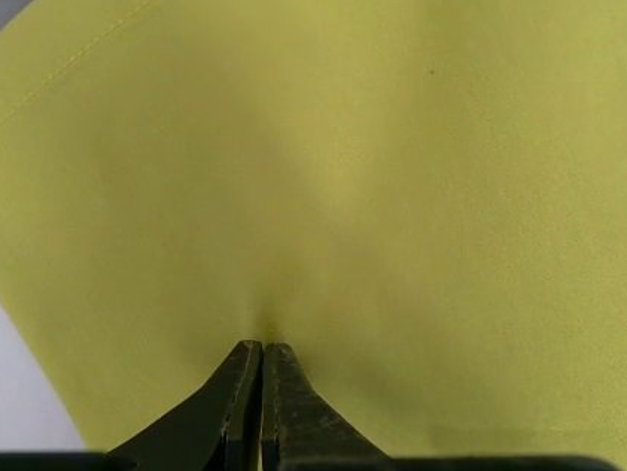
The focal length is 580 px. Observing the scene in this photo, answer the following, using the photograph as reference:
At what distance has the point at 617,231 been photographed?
0.136 metres

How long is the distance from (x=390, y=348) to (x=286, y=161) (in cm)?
5.3

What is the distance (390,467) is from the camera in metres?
0.033

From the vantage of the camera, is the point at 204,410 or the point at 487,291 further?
the point at 487,291

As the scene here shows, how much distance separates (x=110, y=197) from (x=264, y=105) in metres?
0.048

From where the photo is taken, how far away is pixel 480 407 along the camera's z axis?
5.55 inches

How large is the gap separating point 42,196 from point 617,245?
0.481 ft

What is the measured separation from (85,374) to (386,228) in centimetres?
9.3

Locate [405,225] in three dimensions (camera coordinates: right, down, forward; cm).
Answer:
(2.2, -0.2, 14.3)

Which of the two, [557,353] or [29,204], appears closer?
[557,353]

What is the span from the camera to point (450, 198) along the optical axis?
141mm

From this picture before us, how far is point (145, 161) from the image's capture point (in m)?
0.154

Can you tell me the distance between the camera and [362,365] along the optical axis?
5.69 inches

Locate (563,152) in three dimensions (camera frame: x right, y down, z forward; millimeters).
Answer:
(57, -19, 137)

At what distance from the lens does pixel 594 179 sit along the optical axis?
0.136 metres

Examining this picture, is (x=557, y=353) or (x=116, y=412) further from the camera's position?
(x=116, y=412)

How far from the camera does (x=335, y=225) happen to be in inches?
5.75

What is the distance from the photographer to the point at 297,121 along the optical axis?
0.483ft

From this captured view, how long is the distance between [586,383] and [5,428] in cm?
16.2

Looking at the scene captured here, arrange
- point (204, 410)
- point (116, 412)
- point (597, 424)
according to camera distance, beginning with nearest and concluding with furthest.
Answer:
point (204, 410) → point (597, 424) → point (116, 412)

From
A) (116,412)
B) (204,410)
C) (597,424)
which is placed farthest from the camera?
(116,412)

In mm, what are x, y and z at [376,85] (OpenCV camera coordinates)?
(15, -36, 144)

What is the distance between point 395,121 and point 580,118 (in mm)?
41
